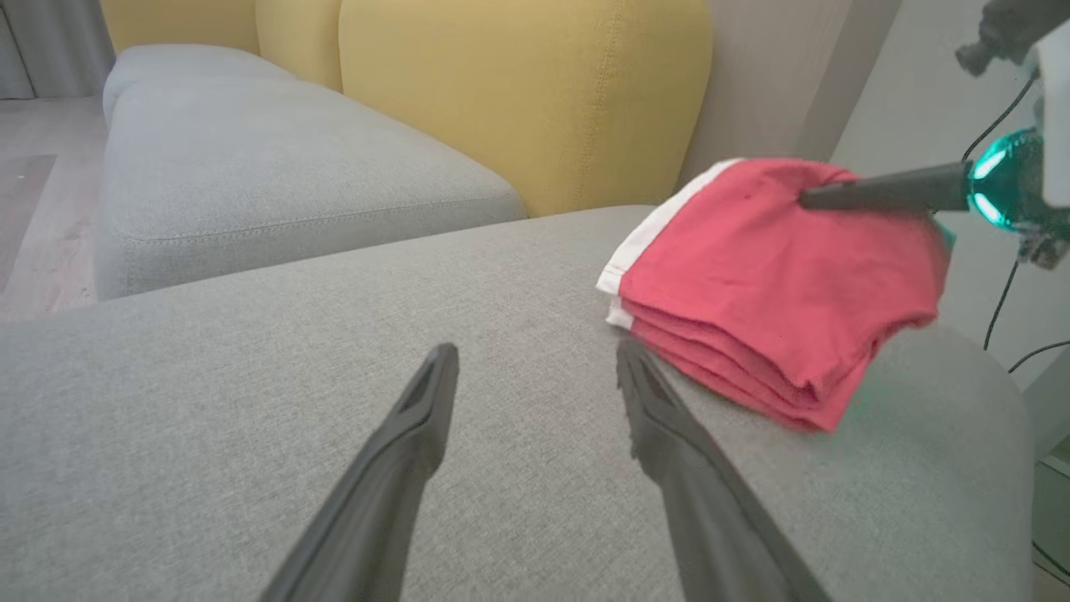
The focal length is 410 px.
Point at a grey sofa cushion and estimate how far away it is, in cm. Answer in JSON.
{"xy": [202, 394], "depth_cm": 19.2}
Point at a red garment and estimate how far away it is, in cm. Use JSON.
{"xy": [766, 287], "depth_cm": 23.7}
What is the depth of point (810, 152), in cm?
72.7
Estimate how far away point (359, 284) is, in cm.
29.6
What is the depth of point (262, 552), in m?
0.140
